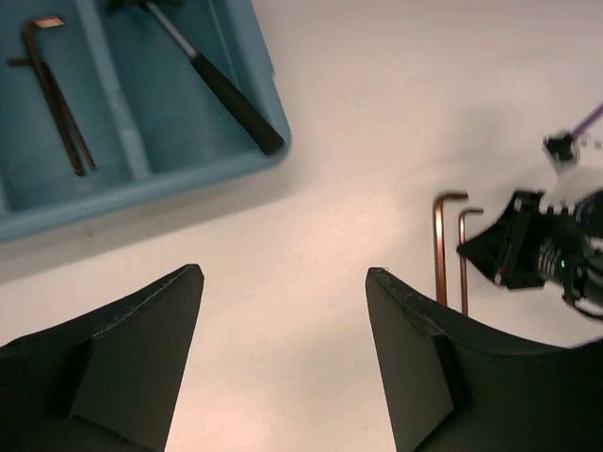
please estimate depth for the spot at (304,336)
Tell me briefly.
I'd estimate 40.1 centimetres.

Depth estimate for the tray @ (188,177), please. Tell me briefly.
30.2 centimetres or so.

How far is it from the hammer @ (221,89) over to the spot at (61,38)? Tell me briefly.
About 18.5 centimetres, straight-line.

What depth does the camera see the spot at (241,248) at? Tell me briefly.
About 39.5 centimetres.

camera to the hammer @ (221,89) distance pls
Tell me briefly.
Close to 31.3 centimetres.

